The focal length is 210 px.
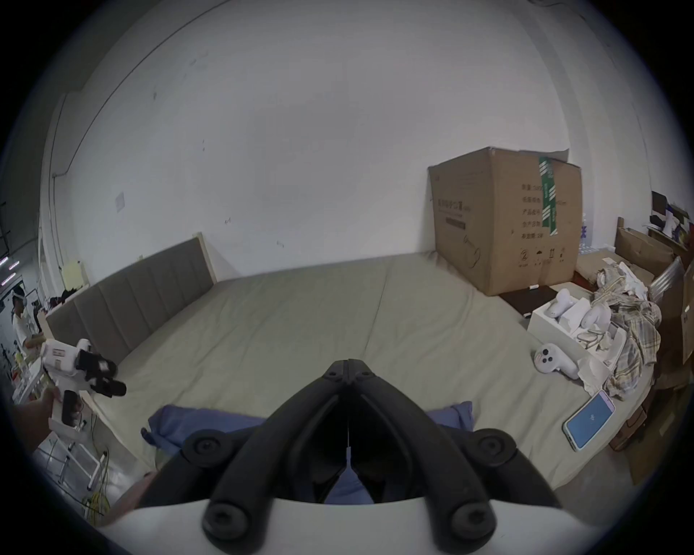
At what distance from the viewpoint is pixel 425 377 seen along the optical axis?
14.97 inches

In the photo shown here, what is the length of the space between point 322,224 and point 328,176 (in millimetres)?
282

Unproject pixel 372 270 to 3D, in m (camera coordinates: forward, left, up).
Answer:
(1.004, -0.127, 0.037)

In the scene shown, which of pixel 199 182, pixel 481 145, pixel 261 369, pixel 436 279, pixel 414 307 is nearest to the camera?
pixel 261 369

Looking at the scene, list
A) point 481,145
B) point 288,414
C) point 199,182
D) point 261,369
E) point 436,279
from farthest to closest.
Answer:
point 199,182
point 481,145
point 436,279
point 261,369
point 288,414

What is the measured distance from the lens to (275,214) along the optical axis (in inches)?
45.33

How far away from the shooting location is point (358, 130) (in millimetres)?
943

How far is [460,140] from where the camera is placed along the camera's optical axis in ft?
2.97

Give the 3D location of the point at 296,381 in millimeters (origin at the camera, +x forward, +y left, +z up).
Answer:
(423, 116, -236)

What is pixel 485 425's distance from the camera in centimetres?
24.3

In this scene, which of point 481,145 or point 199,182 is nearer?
point 481,145

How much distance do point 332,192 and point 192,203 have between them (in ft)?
3.35

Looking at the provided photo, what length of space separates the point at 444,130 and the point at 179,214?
73.64 inches

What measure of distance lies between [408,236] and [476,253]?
20.94 inches

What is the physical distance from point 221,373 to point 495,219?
926 millimetres

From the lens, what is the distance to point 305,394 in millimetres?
77

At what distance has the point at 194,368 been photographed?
472mm

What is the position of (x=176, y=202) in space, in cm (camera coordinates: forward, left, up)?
(111.9, 126.9, 56.3)

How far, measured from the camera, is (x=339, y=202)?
3.639 feet

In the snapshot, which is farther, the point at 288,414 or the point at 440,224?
the point at 440,224

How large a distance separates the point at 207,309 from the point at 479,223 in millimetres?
1249

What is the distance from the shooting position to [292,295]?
2.860ft

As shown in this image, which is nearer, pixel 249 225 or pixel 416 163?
pixel 416 163
